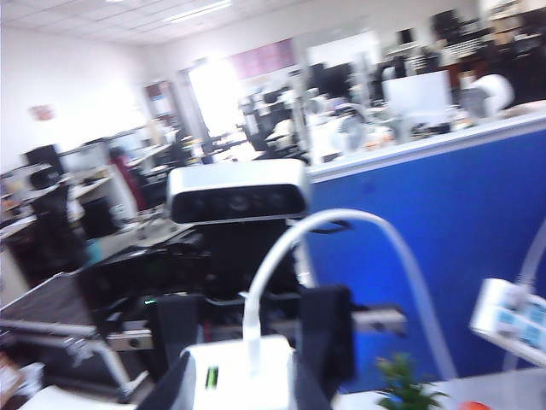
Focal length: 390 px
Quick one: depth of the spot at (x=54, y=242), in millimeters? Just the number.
2901

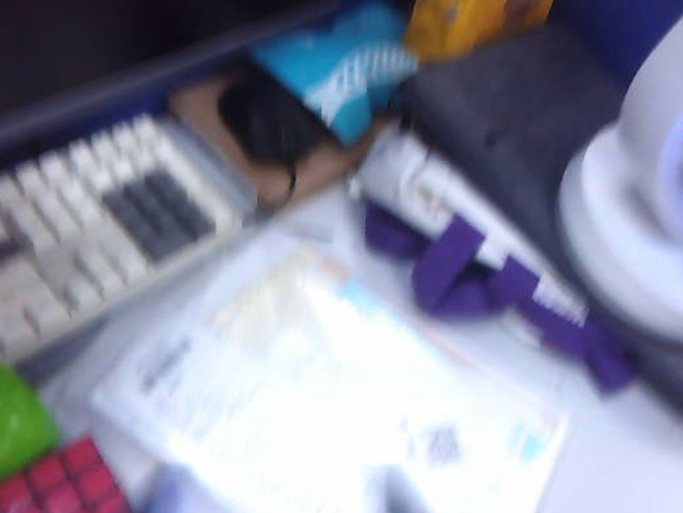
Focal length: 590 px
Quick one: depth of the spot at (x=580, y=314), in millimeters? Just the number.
492

